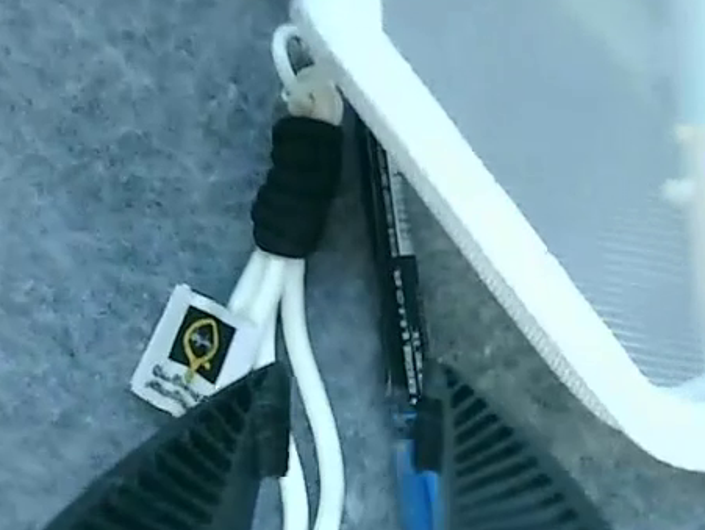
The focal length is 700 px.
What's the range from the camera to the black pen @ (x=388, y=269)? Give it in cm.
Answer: 16.7 centimeters
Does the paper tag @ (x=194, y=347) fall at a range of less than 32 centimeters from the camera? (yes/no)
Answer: Yes
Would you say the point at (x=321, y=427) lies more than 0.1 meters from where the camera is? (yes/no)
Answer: Yes
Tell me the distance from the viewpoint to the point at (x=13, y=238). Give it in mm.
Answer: 182 millimeters
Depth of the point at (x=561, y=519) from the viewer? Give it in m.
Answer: 0.092 meters
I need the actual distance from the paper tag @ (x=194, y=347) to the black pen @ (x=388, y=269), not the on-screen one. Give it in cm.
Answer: 5.1 centimeters
